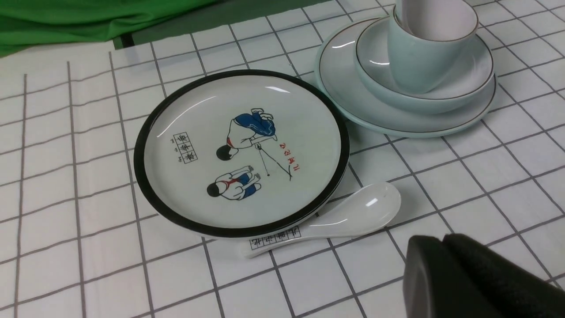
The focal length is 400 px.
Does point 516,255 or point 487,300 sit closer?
point 487,300

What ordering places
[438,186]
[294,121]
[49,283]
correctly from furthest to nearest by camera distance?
[294,121], [438,186], [49,283]

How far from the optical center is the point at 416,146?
1.235ft

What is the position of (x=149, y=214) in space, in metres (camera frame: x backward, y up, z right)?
(-0.340, -0.043, -0.114)

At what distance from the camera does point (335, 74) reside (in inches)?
16.66

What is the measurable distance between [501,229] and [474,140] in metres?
0.09

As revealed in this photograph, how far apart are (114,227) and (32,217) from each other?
0.07 m

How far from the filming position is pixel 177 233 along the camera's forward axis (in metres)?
0.33

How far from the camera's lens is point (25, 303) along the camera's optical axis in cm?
29.8

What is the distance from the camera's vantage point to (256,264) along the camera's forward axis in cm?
31.2

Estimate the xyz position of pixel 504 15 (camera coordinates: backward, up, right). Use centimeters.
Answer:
(-49.4, 18.3, 27.2)

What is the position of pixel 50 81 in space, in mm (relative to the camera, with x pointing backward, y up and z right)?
(-444, 92, -259)

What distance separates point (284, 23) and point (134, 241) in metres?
0.32

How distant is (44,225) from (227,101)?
197 mm

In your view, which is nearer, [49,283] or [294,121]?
[49,283]

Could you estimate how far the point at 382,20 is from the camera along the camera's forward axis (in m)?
0.41

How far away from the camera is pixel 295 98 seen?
1.311 ft

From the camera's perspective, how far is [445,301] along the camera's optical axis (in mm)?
86

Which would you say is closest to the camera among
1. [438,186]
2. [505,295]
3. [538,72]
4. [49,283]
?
[505,295]

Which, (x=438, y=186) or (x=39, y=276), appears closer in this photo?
(x=39, y=276)

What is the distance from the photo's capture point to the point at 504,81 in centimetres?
42.6

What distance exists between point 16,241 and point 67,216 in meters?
0.04

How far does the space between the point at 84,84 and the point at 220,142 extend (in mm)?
183
